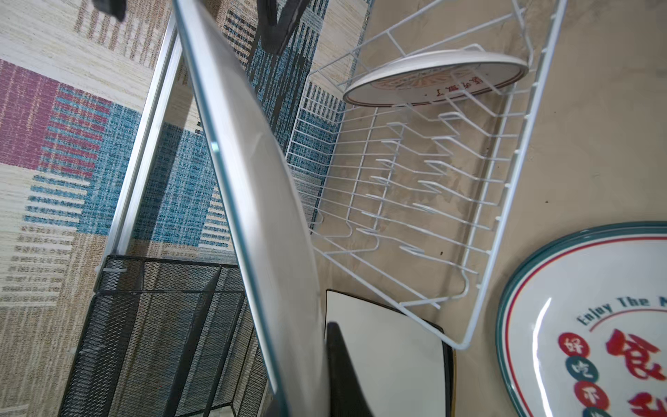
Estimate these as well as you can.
Question: I need to know if the spot at pixel <559, 338> is closer than 3.4 inches to the camera. Answer yes or no.
Answer: No.

Question: Estimate depth: the spot at pixel <138, 222>.
Answer: 17.4 inches.

Question: How much distance separates the camera from the spot at pixel <105, 142>?
Answer: 15.8 inches.

